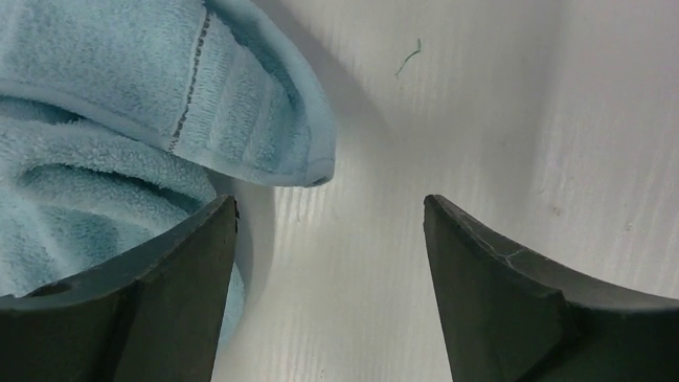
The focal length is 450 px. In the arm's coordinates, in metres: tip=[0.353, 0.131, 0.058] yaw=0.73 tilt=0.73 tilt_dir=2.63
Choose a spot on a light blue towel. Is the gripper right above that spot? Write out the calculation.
Light blue towel: pixel (96, 76)
Spot straight below the gripper: (362, 169)
Offset right in the picture ≈ -0.094 m
Offset up in the picture ≈ 0.040 m
Picture right, in the arm's axes = (cos(yaw), sin(yaw)) = (cos(0.73), sin(0.73)) = (0.745, 0.667)
Picture up, in the arm's axes = (-sin(yaw), cos(yaw)) = (-0.667, 0.745)
Move = offset right · picture right + offset up · picture up = -0.094 · (0.745, 0.667) + 0.040 · (-0.667, 0.745) = (-0.097, -0.033) m
New position = tip + move = (0.353, 0.131) + (-0.097, -0.033) = (0.256, 0.098) m
Length of the move = √((-0.097)² + (-0.033)²) = 0.102 m
Lined up (within 0.02 m)? 0.102 ≥ 0.02, so no
